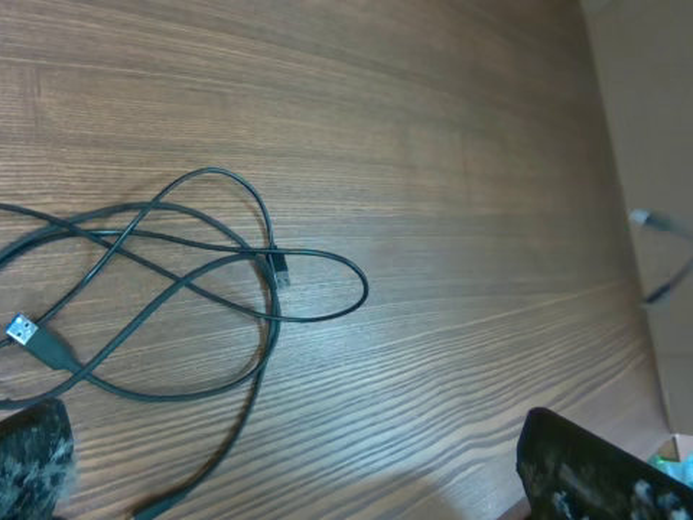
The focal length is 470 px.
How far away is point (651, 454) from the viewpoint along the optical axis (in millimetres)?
800

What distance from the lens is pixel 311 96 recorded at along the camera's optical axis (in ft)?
1.380

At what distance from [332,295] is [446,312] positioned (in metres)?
0.156

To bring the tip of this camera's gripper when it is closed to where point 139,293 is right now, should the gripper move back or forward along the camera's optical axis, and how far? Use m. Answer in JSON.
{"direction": "forward", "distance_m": 0.199}

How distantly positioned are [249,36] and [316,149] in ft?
0.358

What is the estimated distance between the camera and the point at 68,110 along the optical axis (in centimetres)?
28.1

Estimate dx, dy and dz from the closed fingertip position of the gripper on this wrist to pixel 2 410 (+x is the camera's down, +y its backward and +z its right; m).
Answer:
(0.048, -0.141, -0.177)

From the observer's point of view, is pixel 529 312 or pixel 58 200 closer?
pixel 58 200

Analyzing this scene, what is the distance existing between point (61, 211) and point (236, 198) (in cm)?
12.4

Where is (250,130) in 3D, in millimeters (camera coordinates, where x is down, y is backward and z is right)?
(-104, -372, -78)

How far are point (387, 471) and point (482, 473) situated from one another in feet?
0.469

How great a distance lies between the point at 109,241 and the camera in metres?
0.286

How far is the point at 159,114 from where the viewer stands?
0.321 metres

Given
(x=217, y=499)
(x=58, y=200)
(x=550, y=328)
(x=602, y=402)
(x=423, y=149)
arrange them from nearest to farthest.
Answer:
1. (x=58, y=200)
2. (x=217, y=499)
3. (x=423, y=149)
4. (x=550, y=328)
5. (x=602, y=402)

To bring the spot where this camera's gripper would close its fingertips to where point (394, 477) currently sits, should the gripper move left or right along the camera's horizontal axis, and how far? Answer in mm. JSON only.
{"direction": "right", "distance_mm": 52}

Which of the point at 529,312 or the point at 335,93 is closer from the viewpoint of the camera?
the point at 335,93

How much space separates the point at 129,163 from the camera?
0.990 feet

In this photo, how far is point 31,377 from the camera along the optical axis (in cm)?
24.6

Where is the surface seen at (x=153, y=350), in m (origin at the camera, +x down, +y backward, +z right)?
(0.059, -0.295, -0.126)

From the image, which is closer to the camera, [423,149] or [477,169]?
[423,149]

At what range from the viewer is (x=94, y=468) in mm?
261

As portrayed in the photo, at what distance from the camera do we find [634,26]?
0.864 m

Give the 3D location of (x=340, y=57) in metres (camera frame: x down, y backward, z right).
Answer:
(-0.197, -0.454, -0.007)

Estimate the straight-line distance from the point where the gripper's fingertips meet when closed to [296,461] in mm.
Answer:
288

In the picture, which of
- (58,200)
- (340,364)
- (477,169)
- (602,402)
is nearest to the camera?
(58,200)

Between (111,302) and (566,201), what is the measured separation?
66.6cm

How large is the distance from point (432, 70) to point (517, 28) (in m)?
0.255
